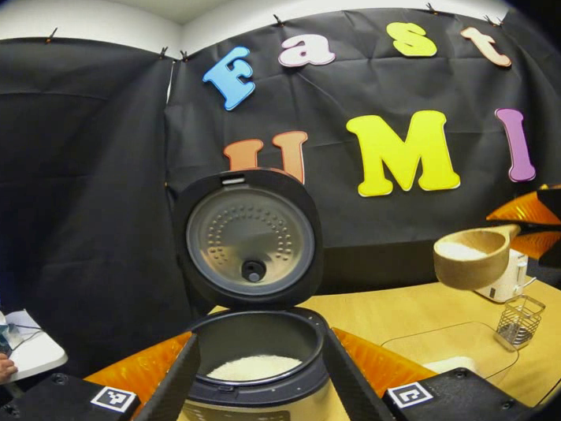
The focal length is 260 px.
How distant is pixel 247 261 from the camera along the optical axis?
375mm

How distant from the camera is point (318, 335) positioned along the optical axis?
0.273 m

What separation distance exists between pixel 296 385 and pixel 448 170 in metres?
0.757

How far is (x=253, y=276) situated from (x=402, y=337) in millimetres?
366

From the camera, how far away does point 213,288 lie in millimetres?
381

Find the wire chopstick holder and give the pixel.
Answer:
(520, 321)

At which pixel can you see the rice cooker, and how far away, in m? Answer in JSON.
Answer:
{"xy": [257, 385], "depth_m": 0.186}

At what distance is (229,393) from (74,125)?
1003mm

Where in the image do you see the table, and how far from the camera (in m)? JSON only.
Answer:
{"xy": [391, 306], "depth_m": 0.597}

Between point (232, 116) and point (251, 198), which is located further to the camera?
point (232, 116)

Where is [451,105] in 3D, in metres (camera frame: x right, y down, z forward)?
(0.561, -0.404, 0.608)

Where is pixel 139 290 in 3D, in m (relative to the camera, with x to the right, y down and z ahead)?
(-0.555, 0.351, 0.826)

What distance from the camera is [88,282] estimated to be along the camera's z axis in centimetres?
66.6

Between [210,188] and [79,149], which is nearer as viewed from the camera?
[210,188]

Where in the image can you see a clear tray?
[455,346]

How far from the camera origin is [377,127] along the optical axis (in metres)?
0.711

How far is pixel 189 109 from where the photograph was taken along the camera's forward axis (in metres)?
0.962

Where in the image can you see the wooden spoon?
[470, 257]

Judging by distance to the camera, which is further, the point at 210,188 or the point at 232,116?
the point at 232,116

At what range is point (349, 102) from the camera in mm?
743

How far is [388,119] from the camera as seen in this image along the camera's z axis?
69.5 cm

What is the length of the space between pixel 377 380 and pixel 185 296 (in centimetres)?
104.3
